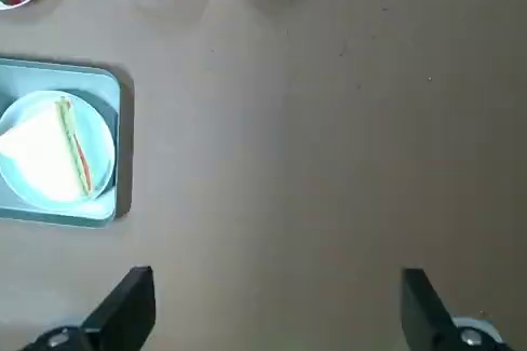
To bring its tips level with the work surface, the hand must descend 47.7 cm.
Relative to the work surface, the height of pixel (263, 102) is 0.0 cm.
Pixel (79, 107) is 2.4 cm above the work surface.
